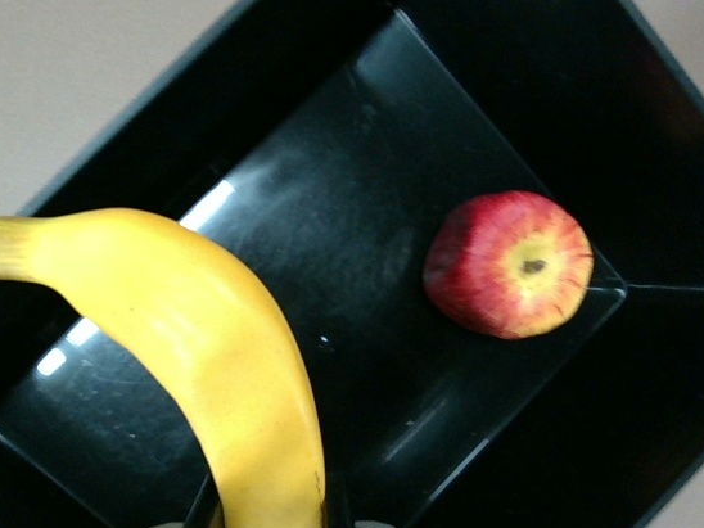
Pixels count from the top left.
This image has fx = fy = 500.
To give the apple more sideways clearance from the banana, which way should the apple be slid in the image, left or right?
=> right
To pass between the banana and the apple without going around either, which side of the banana should the fingers skim past, right or left?
=> right
Applying a synthetic depth-of-field filter focused right near the lens, which would lose less detail, the apple or the banana?
=> the banana
